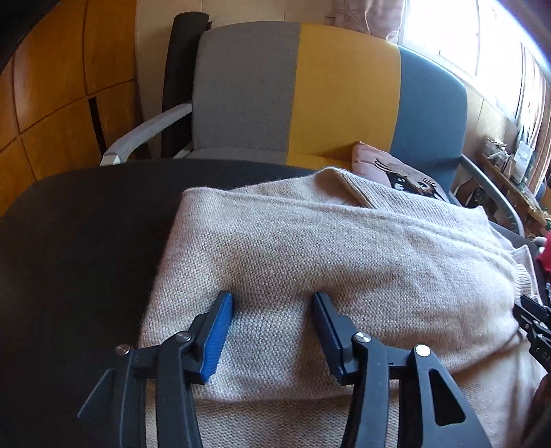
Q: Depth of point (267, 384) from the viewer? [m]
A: About 0.085 m.
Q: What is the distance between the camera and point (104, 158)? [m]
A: About 0.368 m.
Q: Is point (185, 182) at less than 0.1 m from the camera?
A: No.
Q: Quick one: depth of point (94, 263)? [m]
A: About 0.141 m.
